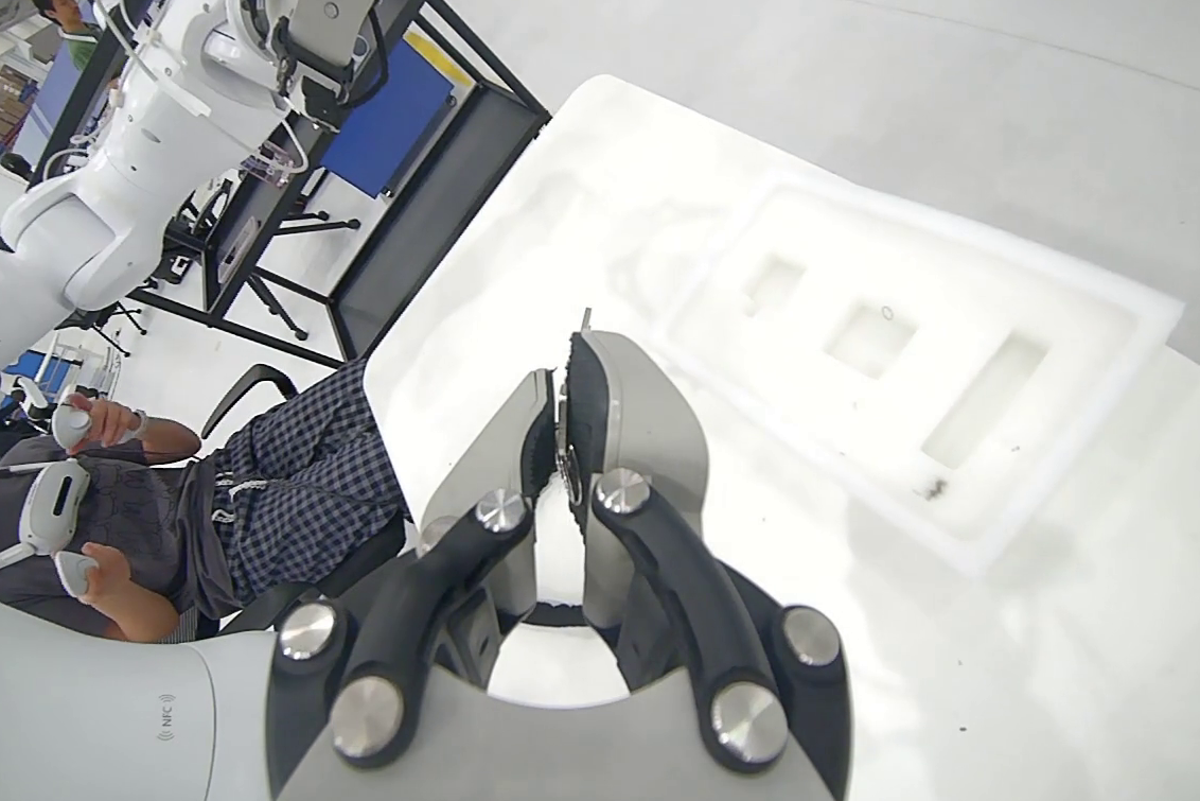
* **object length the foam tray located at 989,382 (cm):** 30.7
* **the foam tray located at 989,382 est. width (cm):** 20.4
